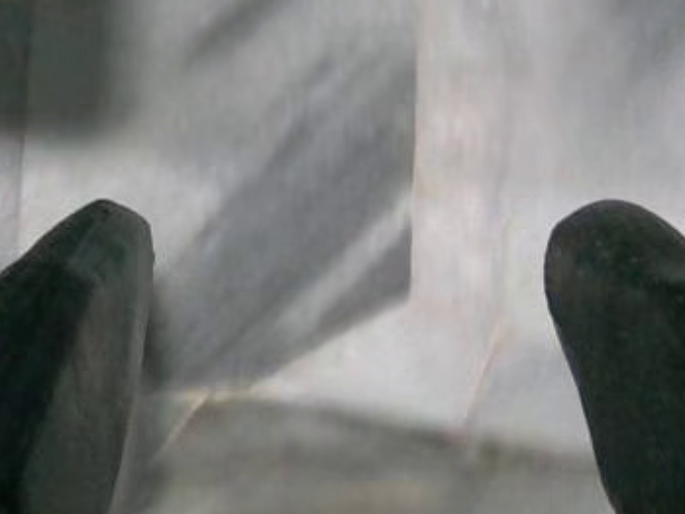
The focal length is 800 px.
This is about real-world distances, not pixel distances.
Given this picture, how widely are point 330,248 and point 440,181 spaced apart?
113 mm

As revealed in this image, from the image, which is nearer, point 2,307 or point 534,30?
point 2,307

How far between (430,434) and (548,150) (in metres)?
0.270

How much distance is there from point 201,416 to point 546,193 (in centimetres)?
35.8

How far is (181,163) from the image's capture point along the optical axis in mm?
655

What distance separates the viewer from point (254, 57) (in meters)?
0.659

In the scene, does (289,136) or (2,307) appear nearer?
(2,307)

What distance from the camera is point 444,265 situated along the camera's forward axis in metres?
0.701

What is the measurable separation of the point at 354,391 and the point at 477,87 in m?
0.285

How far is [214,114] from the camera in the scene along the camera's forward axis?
2.157 feet

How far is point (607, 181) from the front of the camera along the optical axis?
2.383 feet

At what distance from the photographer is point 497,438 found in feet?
2.371

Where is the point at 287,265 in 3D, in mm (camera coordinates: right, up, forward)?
(-47, -6, 677)

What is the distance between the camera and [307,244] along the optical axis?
0.678 meters

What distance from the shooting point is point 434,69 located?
68.8cm

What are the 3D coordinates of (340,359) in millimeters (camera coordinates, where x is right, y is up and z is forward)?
(-3, -87, 691)

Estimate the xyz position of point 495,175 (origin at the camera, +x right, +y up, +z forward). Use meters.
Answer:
(0.133, 0.073, 0.706)

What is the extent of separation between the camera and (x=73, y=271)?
76 mm

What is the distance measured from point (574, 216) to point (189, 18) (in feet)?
1.977

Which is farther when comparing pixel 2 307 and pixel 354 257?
pixel 354 257

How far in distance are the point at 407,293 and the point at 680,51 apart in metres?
0.331
